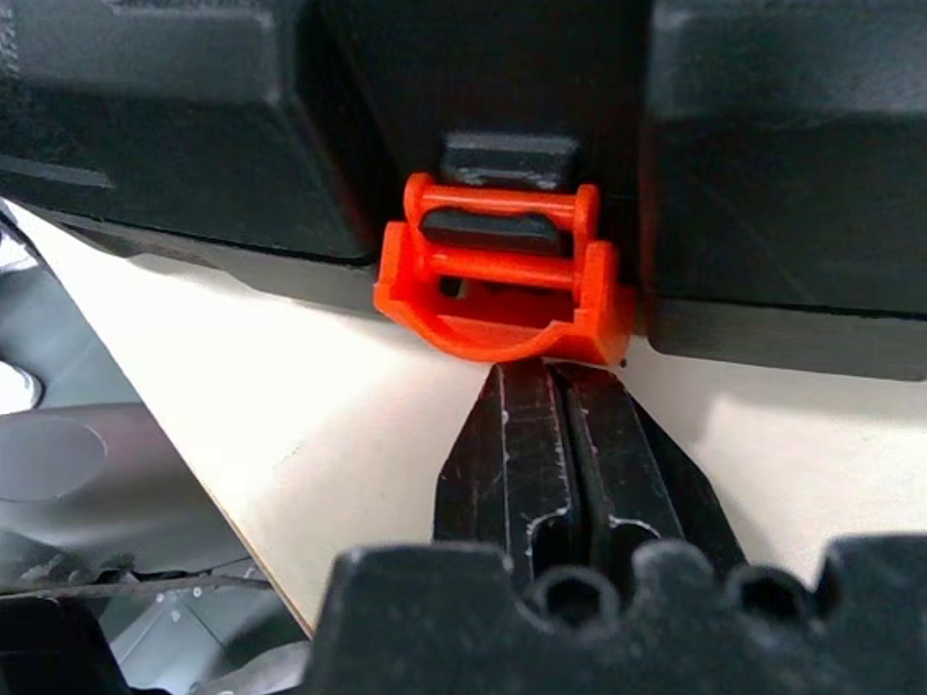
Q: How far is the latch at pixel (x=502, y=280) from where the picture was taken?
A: It's 7.5 centimetres away.
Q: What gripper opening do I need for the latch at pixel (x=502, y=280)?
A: I'd say 2.6 centimetres.
